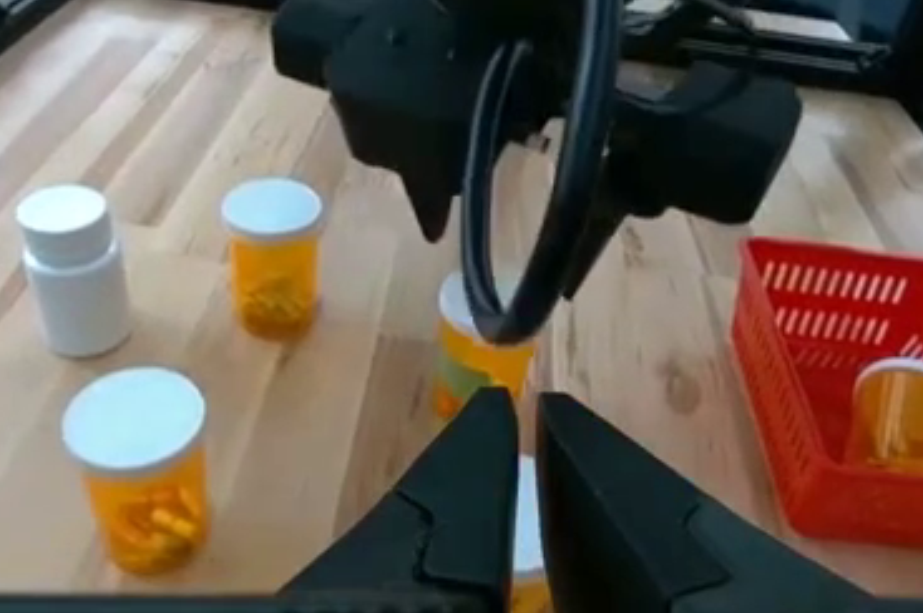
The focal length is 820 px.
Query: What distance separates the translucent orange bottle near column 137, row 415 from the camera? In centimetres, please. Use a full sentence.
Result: The translucent orange bottle near column 137, row 415 lies at roughly 26.8 centimetres from the camera.
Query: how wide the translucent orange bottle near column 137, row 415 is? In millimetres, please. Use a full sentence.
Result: The translucent orange bottle near column 137, row 415 measures 38 millimetres across.
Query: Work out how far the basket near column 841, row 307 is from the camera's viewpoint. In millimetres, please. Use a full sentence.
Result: The range from the camera to the basket near column 841, row 307 is 422 millimetres.
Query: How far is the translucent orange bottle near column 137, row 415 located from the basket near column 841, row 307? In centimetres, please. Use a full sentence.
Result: The distance from the translucent orange bottle near column 137, row 415 to the basket near column 841, row 307 is 34.4 centimetres.
